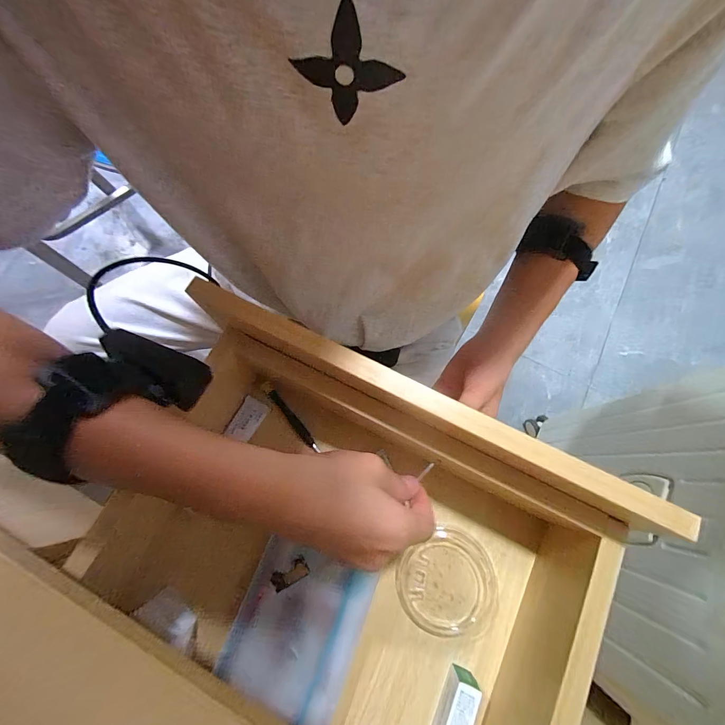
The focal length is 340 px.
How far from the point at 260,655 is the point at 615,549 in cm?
29.4

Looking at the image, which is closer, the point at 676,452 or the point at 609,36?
the point at 609,36

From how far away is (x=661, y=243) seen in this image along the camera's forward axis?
1152mm

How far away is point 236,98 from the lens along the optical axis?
15.9 centimetres

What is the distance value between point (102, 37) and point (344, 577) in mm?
378

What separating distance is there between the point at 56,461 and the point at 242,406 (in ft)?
0.629

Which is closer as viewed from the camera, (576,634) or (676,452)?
(576,634)

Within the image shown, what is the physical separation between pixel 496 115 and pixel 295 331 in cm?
17.9

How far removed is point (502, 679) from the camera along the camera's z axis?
290 mm

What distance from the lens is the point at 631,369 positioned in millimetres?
985

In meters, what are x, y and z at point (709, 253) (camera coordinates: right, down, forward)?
(1.127, -0.355, 1.117)

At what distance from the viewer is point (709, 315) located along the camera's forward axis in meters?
1.022

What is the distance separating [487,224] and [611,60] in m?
0.107

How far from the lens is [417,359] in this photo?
45.5 cm

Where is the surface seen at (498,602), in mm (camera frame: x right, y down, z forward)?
(123, 218, 312)

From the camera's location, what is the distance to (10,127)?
0.573 ft

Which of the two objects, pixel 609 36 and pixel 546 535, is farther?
pixel 546 535

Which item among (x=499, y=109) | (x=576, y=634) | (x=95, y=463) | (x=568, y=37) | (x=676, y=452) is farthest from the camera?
(x=676, y=452)

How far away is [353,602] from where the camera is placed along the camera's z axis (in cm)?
30.3

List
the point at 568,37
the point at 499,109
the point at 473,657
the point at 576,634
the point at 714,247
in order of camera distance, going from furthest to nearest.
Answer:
the point at 714,247, the point at 473,657, the point at 576,634, the point at 499,109, the point at 568,37

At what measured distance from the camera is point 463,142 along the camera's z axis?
0.172 metres

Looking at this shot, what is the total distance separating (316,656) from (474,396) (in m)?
0.264

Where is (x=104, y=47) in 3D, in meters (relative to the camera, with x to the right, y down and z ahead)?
(-0.111, -0.136, 0.148)
